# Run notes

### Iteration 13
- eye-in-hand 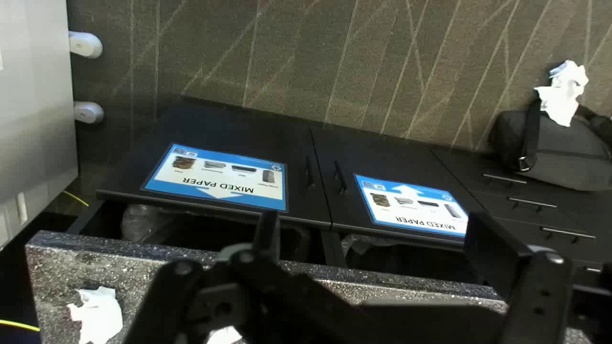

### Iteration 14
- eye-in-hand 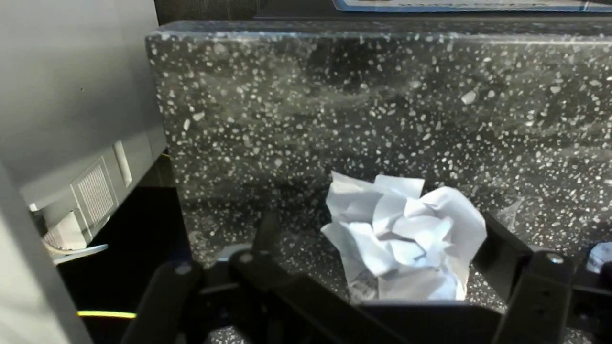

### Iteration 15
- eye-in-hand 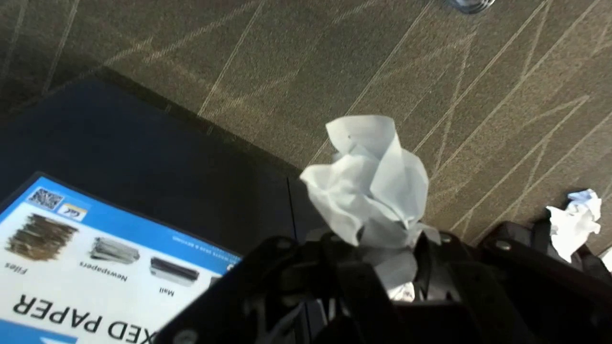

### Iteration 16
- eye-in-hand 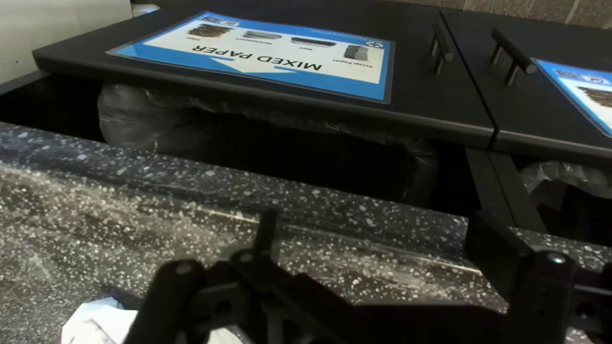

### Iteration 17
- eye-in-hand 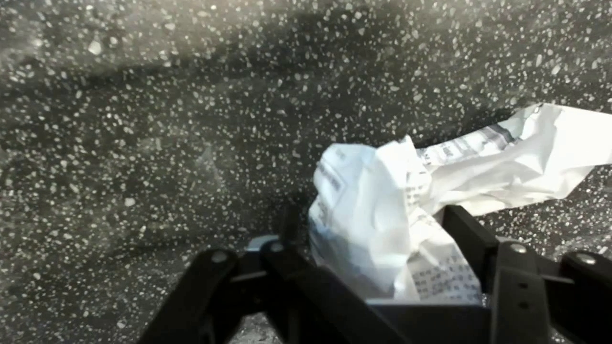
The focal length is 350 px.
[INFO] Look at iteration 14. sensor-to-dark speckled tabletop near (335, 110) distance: 0.14 meters
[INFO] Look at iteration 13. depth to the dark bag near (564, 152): 1.15 meters
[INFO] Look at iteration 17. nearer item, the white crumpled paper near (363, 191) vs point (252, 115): the white crumpled paper near (363, 191)
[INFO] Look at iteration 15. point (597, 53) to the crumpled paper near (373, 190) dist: 1.02 meters
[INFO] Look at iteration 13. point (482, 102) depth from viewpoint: 1.30 meters
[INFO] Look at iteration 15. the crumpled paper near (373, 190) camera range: 0.14 meters
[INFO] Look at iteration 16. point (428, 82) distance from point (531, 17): 0.63 meters
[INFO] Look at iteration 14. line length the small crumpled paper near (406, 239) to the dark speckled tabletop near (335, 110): 0.06 meters
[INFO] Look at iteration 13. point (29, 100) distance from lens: 0.95 meters
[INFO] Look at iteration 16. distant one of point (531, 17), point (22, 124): point (531, 17)
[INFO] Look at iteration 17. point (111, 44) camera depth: 0.15 meters
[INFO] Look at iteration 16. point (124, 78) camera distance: 0.35 meters
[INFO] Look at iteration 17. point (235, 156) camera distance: 0.17 meters
